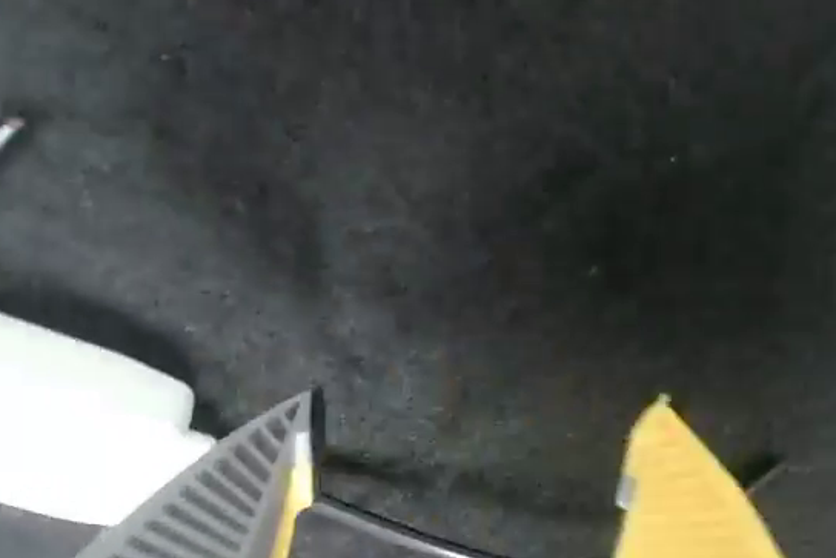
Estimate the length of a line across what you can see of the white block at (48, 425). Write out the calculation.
Real span ≈ 3.6 cm
Endpoints: (26, 509), (73, 338)
Apparent span = √((73 − 26)² + (509 − 338)²) = 177 px
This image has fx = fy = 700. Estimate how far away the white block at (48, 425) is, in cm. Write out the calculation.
Depth = focal length × real span / apparent span = 700 × 3.6 / 177 = 14.2 cm
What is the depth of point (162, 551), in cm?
8.9
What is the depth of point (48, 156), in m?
0.12
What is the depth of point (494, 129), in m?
0.12
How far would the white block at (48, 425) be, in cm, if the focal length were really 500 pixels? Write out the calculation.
Depth = focal length × real span / apparent span = 500 × 3.6 / 177 = 10.2 cm
